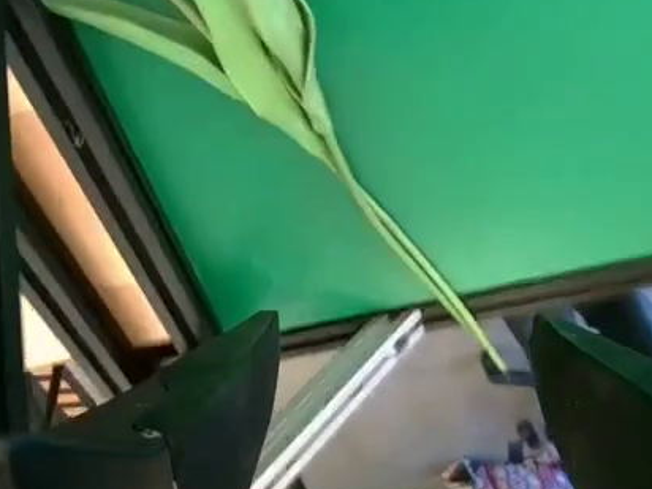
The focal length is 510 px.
Q: Is the spot at (423, 184) in excess of 0.4 m from the lens?
A: No
Q: What's the depth of the spot at (611, 385) in this frame (m)?
A: Looks like 0.069 m.
Q: Now determine: the spot at (315, 485) or the spot at (491, 113), which is farther from the camera?
A: the spot at (315, 485)
Q: What is the depth value of the spot at (97, 49) (m)?
A: About 0.203 m from the camera.
Q: How far off is the spot at (331, 204) from whoever took this picture (m)?
A: It's 0.245 m away.
Q: Along the viewing direction, how far away is the spot at (53, 94) (m)?
A: The spot at (53, 94) sits about 0.200 m away.
Q: Could you tell me how far apart the spot at (331, 204) and the spot at (315, 485) really are (m)?
A: Looks like 0.255 m.
